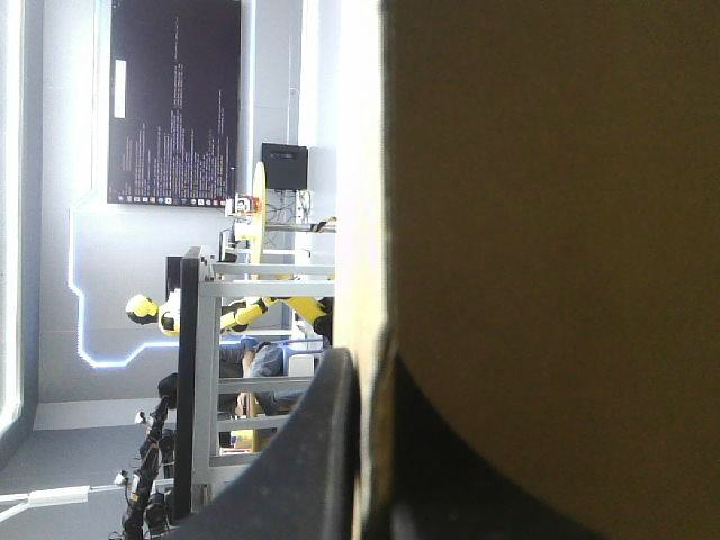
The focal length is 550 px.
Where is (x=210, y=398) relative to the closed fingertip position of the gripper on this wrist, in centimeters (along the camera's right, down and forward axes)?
(-37.3, 37.1, 131.5)

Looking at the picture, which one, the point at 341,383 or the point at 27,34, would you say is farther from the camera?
the point at 27,34

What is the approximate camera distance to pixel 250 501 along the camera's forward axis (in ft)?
0.22

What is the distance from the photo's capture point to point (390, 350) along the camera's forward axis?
99 mm

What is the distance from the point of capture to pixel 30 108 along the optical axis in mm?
3592

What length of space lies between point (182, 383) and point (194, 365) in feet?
0.17

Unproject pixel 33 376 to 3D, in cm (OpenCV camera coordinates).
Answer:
(-218.9, 91.3, 382.2)

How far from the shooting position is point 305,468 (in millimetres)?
74

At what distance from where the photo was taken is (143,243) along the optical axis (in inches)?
151.30

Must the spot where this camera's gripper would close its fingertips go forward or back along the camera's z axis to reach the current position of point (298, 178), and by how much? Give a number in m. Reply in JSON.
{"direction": "forward", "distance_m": 3.642}

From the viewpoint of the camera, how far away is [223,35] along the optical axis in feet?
12.49

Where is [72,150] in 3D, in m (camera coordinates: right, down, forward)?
(-1.877, -0.612, 3.727)

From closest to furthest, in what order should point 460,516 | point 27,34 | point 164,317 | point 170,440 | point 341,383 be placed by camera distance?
point 460,516 → point 341,383 → point 170,440 → point 164,317 → point 27,34

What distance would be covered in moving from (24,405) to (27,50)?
2.31m

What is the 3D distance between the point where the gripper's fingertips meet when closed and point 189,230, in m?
3.94

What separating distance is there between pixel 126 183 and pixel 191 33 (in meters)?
1.10

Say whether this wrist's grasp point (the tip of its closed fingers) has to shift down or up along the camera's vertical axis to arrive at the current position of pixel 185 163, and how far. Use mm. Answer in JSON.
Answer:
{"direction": "up", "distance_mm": 569}

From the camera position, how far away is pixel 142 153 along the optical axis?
147.85 inches

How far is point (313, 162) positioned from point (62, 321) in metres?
2.02

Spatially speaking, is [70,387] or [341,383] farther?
[70,387]

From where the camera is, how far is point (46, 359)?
3.83 m

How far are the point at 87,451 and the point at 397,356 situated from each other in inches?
165.62

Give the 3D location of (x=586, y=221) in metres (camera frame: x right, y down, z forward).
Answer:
(0.042, -0.004, 0.102)

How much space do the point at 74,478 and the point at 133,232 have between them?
1.57m

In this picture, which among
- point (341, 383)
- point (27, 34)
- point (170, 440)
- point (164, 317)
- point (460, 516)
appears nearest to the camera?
point (460, 516)

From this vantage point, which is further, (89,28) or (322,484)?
(89,28)

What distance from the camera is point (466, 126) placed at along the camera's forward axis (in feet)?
0.32
